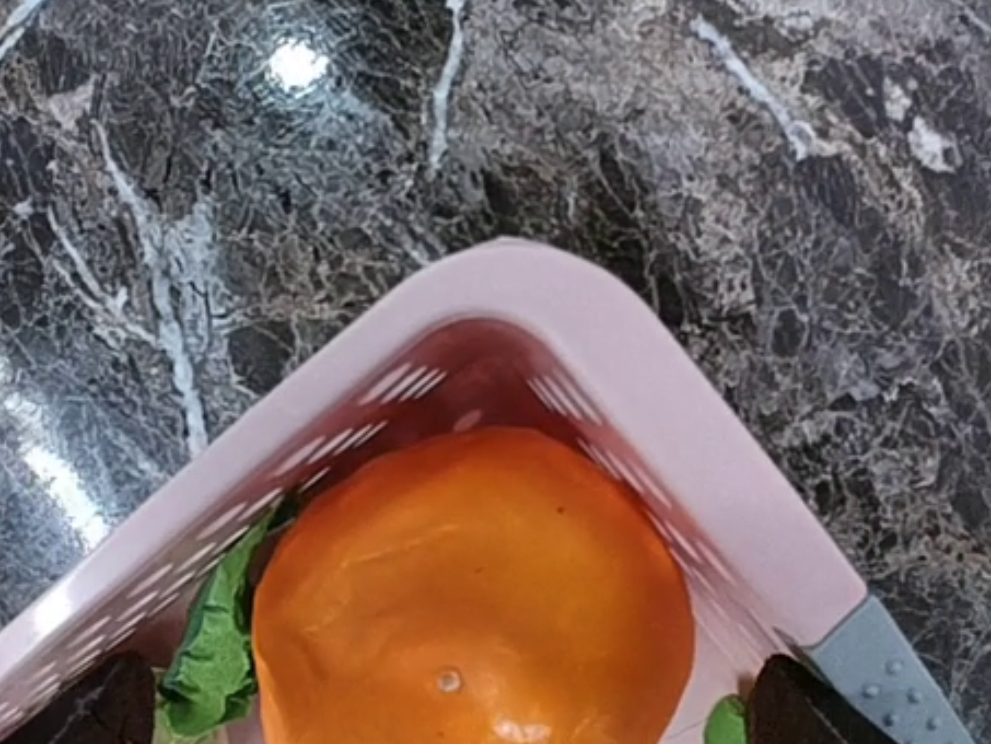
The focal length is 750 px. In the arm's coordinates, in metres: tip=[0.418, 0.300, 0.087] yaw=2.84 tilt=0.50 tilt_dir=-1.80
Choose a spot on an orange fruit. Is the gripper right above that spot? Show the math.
Orange fruit: pixel (473, 624)
Spot straight below the gripper: (455, 678)
Offset right in the image ≈ 0.002 m
Offset up in the image ≈ 0.009 m
Image right, in the arm's axes = (cos(yaw), sin(yaw)) = (cos(2.84), sin(2.84)) = (-0.955, 0.297)
Image up, in the arm's axes = (-sin(yaw), cos(yaw)) = (-0.297, -0.955)
Move = offset right · image right + offset up · image up = 0.002 · (-0.955, 0.297) + 0.009 · (-0.297, -0.955) = (-0.005, -0.008) m
New position = tip + move = (0.418, 0.300) + (-0.005, -0.008) = (0.413, 0.292) m
Distance to move = √((-0.005)² + (-0.008)²) = 0.009 m
Lined up (within 0.02 m)? 0.009 < 0.02, so yes
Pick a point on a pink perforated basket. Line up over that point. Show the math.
Pink perforated basket: pixel (510, 333)
Spot straight below the gripper: (455, 678)
Offset right in the image ≈ 0.007 m
Offset up in the image ≈ 0.050 m
Image right, in the arm's axes = (cos(yaw), sin(yaw)) = (cos(2.84), sin(2.84)) = (-0.955, 0.297)
Image up, in the arm's axes = (-sin(yaw), cos(yaw)) = (-0.297, -0.955)
Move = offset right · image right + offset up · image up = 0.007 · (-0.955, 0.297) + 0.050 · (-0.297, -0.955) = (-0.022, -0.046) m
New position = tip + move = (0.418, 0.300) + (-0.022, -0.046) = (0.396, 0.254) m
Distance to move = √((-0.022)² + (-0.046)²) = 0.051 m
Lined up to begin with (within 0.02 m)? 0.051 ≥ 0.02, so no
